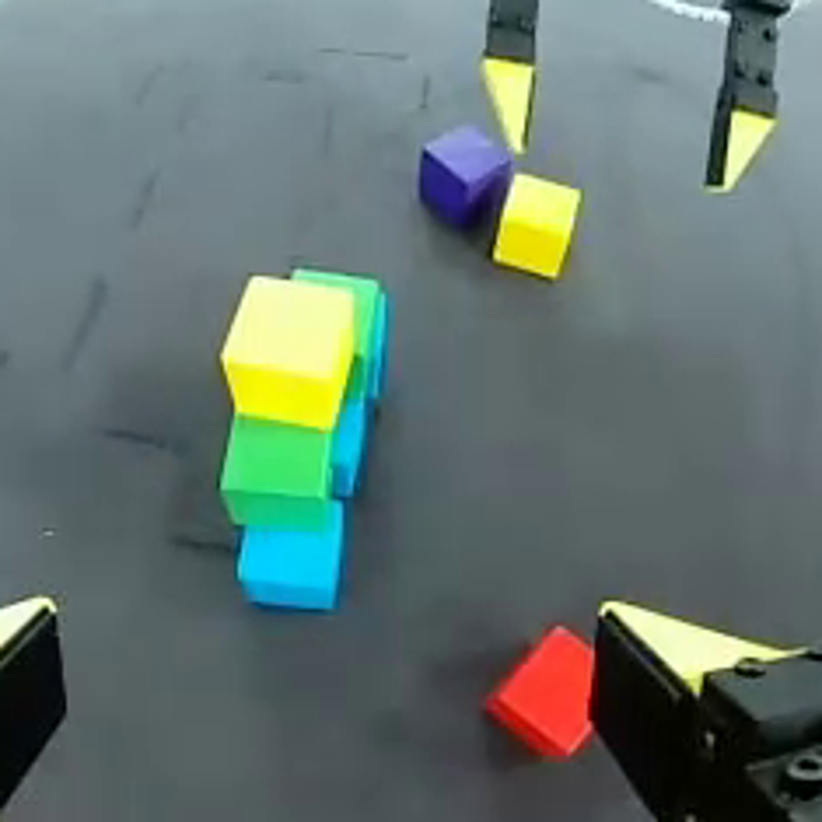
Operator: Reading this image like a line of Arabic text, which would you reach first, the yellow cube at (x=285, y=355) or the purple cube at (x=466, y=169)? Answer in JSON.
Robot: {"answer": "the purple cube"}
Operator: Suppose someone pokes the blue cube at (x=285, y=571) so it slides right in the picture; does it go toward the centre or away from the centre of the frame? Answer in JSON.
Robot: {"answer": "toward the centre"}
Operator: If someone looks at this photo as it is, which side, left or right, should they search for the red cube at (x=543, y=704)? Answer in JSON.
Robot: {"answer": "right"}
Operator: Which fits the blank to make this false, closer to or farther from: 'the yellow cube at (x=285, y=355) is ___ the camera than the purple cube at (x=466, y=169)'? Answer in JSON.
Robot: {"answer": "farther from"}
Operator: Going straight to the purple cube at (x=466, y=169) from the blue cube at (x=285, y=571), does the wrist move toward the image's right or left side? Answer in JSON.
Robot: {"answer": "right"}
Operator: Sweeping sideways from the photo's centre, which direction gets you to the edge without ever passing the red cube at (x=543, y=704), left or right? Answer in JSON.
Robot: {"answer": "left"}
